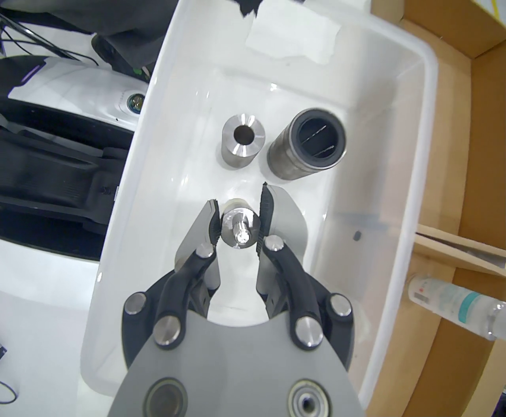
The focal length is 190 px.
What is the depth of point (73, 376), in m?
0.426
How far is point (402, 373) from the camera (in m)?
0.237
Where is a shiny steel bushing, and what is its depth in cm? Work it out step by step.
Pixel: (241, 138)
Opposite edges: (222, 139), (264, 142)
Apparent size = √((264 - 222)² + (142 - 139)²) = 42 px
Real size ≈ 3.7 cm
Depth = focal length × real size / apparent size = 190 × 3.7 / 42 = 16.7 cm
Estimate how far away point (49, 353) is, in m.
0.412
